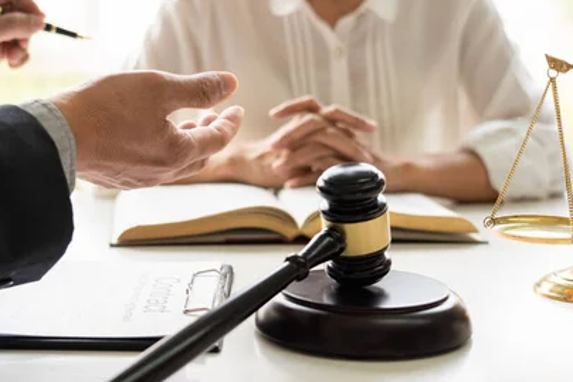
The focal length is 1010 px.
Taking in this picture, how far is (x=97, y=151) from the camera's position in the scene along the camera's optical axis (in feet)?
2.68

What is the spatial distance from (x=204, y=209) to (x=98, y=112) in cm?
50

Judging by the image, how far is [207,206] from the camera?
4.35 ft

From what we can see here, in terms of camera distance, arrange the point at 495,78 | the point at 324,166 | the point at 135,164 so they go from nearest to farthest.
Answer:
the point at 135,164 → the point at 324,166 → the point at 495,78

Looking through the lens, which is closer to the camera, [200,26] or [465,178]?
[465,178]

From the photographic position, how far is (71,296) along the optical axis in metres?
0.92

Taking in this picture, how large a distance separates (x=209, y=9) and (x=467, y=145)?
622 mm

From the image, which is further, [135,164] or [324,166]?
[324,166]

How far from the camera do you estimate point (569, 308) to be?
946 millimetres

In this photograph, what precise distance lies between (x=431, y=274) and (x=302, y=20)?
0.97m

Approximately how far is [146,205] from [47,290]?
446 mm

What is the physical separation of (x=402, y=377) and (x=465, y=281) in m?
0.33

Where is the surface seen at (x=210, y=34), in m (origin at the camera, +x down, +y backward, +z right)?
(-0.31, -2.01, -0.15)

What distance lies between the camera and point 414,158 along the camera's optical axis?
165cm

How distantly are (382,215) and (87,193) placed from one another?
38.6 inches

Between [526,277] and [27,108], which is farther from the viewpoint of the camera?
[526,277]

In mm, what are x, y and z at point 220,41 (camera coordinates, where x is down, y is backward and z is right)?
(-297, -2009, -131)

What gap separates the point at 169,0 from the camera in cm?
198

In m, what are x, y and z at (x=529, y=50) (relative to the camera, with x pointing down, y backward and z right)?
(-0.46, -3.37, 0.80)

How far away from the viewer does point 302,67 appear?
1.97m

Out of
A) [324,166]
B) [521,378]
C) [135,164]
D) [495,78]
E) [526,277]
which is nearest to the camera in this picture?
[521,378]

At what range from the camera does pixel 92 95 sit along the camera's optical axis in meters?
0.83

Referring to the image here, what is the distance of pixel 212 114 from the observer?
3.67 ft
